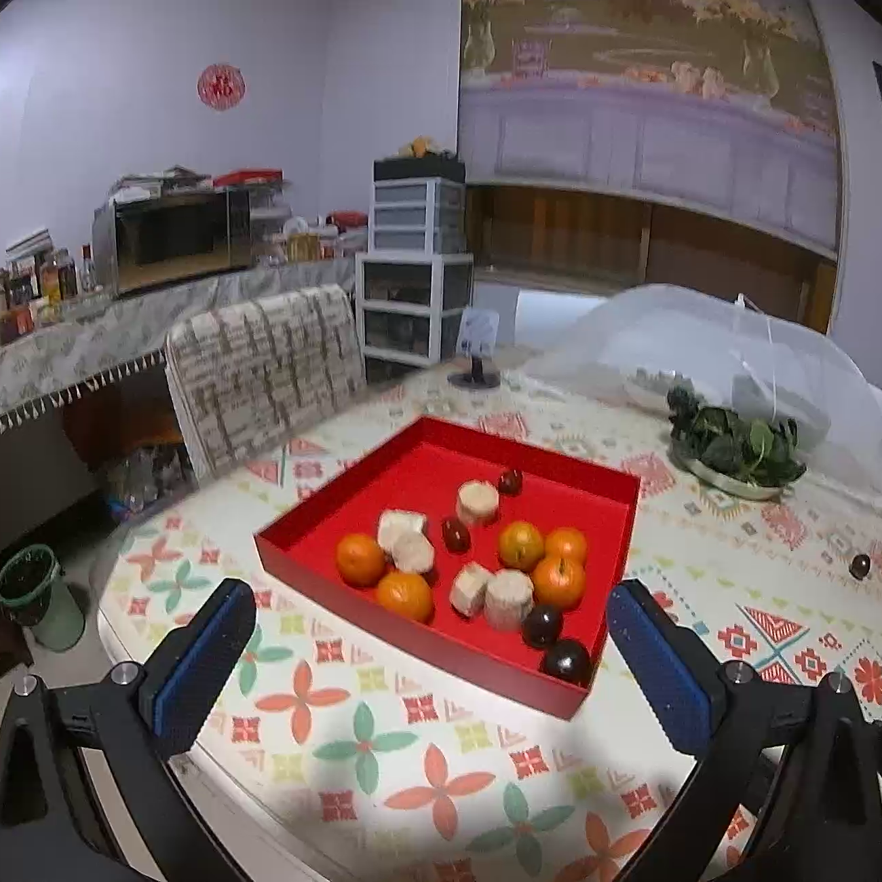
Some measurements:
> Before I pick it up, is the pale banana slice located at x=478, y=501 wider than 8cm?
Nope.
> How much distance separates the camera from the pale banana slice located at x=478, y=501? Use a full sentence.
The z-distance from the camera to the pale banana slice located at x=478, y=501 is 33.0cm.
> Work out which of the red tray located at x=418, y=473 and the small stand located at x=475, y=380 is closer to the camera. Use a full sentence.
Between the red tray located at x=418, y=473 and the small stand located at x=475, y=380, the one more in the foreground is the red tray.
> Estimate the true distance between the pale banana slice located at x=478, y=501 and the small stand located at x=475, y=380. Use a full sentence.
The distance separating the pale banana slice located at x=478, y=501 and the small stand located at x=475, y=380 is roughly 34.5cm.
